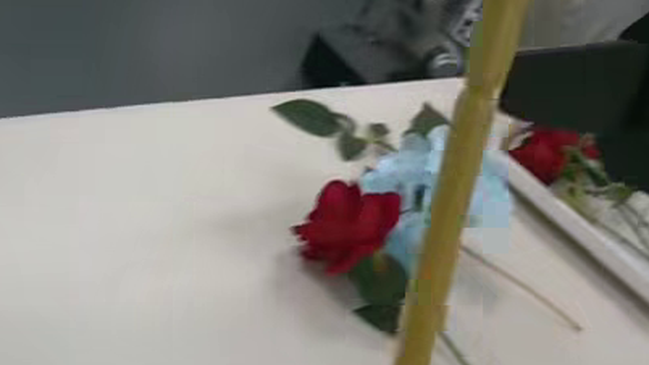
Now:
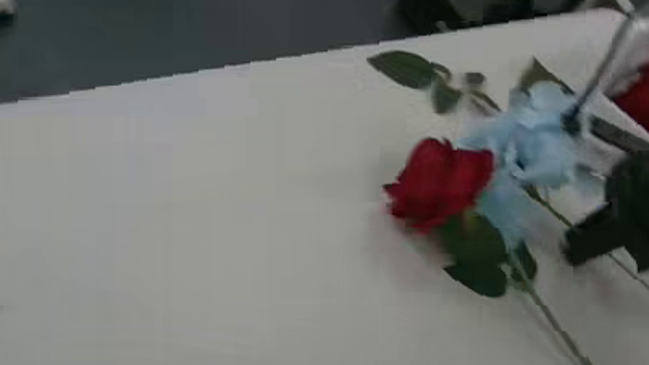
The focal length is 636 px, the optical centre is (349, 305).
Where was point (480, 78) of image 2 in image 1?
[383, 129]
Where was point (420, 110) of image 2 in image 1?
[326, 157]
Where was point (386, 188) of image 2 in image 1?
[294, 229]
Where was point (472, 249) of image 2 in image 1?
[380, 289]
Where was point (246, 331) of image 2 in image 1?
out of view
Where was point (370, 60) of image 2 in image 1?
[276, 108]
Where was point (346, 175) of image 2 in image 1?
[252, 216]
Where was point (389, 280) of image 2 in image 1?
[298, 320]
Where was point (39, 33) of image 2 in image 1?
out of view
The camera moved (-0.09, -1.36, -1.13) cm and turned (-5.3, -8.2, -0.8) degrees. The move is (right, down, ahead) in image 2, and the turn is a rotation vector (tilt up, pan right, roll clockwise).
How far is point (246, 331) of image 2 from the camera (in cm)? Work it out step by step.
Match in image 1: out of view, so can't triangulate
Estimated depth ≈ 41.8 cm
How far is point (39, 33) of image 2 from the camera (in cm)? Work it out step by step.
Match in image 1: out of view, so can't triangulate
Estimated depth ≈ 163.0 cm
